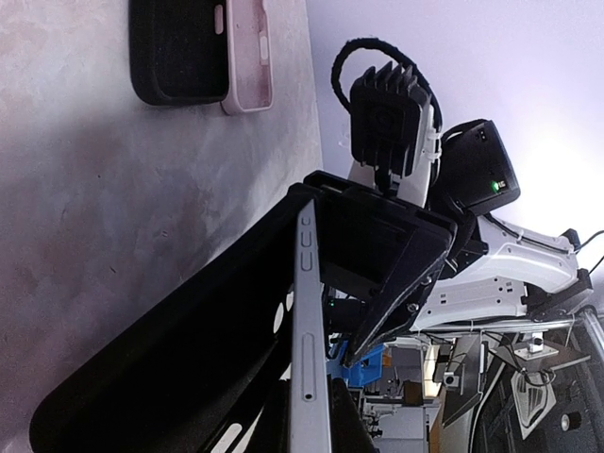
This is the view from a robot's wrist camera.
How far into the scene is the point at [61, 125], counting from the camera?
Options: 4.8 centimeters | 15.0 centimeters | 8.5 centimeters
8.5 centimeters
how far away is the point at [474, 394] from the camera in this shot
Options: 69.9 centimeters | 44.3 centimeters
69.9 centimeters
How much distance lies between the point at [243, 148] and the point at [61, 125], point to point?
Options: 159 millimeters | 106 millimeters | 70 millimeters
159 millimeters
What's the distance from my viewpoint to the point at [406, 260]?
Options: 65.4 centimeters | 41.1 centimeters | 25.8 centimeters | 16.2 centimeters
16.2 centimeters
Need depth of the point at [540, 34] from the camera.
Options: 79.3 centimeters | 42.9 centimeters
42.9 centimeters
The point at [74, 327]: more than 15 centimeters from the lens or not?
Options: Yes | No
No
